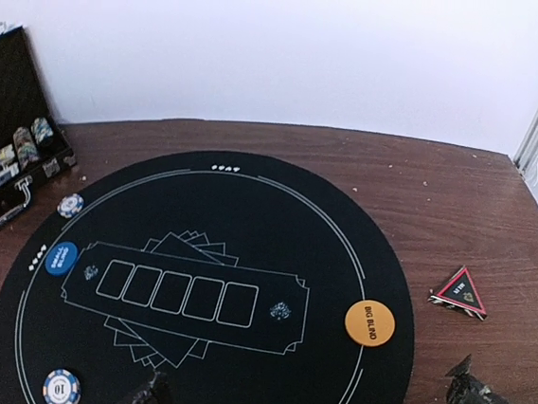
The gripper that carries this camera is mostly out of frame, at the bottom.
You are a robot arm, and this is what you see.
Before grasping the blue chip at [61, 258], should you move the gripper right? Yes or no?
no
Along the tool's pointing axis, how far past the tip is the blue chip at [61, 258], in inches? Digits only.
8.0
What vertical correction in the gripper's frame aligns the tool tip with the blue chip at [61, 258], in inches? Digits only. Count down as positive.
2.9
